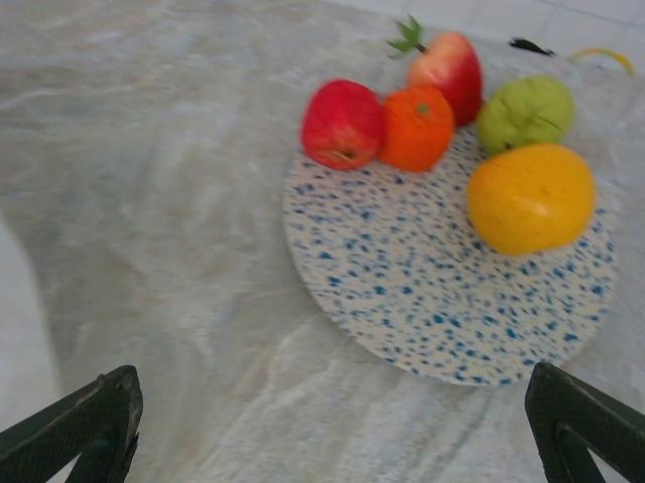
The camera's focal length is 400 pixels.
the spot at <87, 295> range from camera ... 25.9 cm.
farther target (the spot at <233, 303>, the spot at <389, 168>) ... The spot at <389, 168>.
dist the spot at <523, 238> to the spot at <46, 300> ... 31.2 cm.
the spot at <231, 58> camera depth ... 36.2 cm.
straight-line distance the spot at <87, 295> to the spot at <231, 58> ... 24.0 cm.
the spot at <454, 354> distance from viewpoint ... 25.7 cm.
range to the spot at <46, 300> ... 25.5 cm.
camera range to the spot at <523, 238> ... 25.1 cm.
